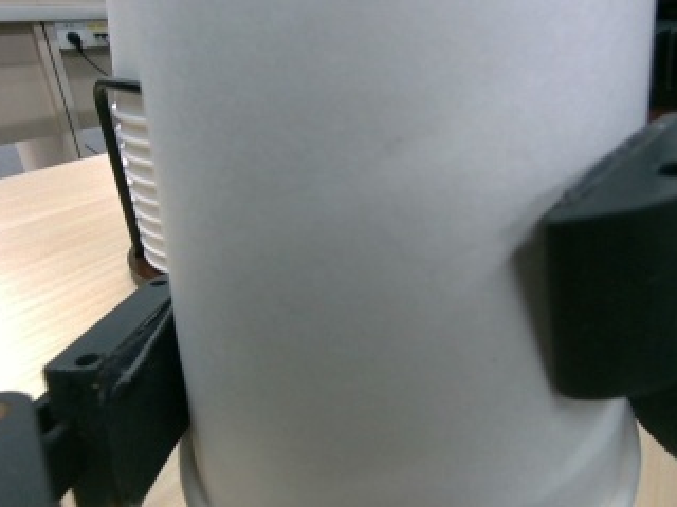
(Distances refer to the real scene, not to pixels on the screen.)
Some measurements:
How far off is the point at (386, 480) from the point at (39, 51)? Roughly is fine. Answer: roughly 185 centimeters
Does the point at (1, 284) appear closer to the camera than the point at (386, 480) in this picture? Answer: nope
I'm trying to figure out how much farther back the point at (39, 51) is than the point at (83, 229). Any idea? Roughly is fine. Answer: roughly 112 centimeters
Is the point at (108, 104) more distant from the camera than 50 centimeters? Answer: nope
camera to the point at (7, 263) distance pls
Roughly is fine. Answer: roughly 33 centimeters
